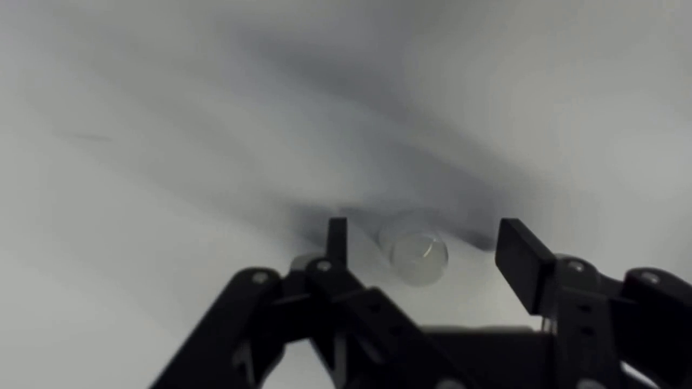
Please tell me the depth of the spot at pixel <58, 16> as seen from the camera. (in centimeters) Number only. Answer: 16.6
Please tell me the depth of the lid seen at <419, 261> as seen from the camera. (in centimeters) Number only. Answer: 17.3
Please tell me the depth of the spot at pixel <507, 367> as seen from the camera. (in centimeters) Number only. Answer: 8.5
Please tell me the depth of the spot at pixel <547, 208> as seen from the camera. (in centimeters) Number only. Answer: 17.7
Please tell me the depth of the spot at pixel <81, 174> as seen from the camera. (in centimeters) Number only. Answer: 17.6
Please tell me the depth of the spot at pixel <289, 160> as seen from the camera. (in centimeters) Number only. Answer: 17.5
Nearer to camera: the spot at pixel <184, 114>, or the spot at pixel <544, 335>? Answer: spot at pixel <544, 335>
